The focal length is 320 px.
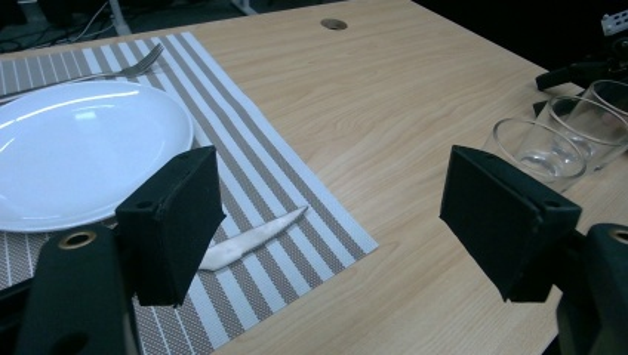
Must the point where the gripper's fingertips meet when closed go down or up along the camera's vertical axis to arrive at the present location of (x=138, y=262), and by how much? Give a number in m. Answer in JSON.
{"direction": "down", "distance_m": 0.024}

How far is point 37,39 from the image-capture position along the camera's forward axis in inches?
71.96

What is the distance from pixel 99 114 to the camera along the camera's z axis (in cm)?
35.1

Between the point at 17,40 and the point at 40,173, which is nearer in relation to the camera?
the point at 40,173

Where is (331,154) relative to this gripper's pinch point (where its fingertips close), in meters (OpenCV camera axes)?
(0.014, -0.021, 0.246)

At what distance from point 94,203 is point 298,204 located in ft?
0.585

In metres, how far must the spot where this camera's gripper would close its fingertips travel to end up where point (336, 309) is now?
0.171

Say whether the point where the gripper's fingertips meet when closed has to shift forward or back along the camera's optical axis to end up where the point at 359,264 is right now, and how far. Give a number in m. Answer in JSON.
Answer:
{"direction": "forward", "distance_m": 0.162}

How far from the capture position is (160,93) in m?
0.365

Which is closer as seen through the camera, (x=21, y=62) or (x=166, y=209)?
(x=166, y=209)

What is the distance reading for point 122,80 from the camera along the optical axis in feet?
1.325

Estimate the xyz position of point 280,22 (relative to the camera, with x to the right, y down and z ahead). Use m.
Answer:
(-0.059, -0.274, 0.565)

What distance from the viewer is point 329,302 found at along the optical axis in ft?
0.806

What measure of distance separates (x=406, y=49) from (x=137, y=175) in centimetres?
46.2

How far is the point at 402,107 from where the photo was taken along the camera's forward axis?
43.0 cm

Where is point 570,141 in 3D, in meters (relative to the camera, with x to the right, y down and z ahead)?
(0.227, -0.032, 0.281)

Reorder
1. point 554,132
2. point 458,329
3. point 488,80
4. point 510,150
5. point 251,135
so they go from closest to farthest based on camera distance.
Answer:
point 458,329 < point 554,132 < point 510,150 < point 251,135 < point 488,80

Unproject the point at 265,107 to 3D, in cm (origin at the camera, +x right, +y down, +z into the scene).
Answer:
(-6.0, -8.7, 39.8)

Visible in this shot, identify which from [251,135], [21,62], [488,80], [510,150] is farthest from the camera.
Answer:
[488,80]

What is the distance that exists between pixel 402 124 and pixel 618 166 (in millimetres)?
274

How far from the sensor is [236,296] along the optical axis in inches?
9.45

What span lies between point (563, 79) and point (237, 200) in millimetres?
499

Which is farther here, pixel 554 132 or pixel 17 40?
pixel 17 40

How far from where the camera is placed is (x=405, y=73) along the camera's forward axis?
1.618 feet

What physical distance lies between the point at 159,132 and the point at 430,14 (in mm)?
600

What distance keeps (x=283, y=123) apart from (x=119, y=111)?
0.184 metres

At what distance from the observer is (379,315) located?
24.3cm
